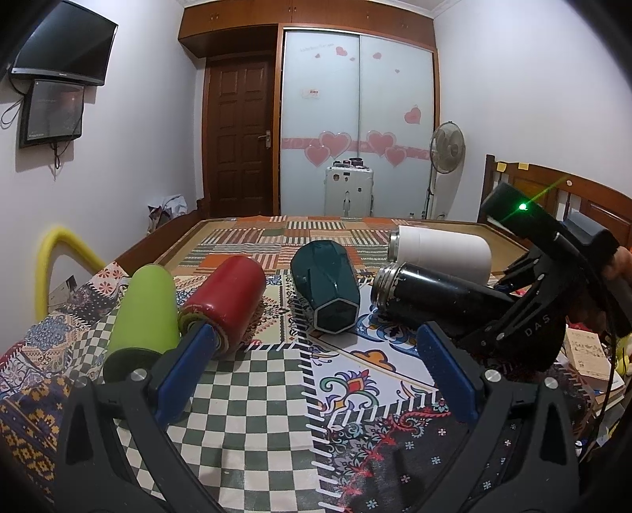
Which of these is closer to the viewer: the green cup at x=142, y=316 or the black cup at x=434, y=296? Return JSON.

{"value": "green cup"}

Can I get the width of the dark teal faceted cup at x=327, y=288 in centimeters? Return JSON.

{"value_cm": 5.7}

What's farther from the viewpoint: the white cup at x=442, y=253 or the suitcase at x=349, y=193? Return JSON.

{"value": "suitcase"}

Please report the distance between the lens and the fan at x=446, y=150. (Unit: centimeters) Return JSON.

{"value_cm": 152.4}

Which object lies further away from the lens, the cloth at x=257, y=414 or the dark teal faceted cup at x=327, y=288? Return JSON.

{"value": "dark teal faceted cup"}

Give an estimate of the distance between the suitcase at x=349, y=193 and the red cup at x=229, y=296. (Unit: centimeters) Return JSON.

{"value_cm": 169.4}

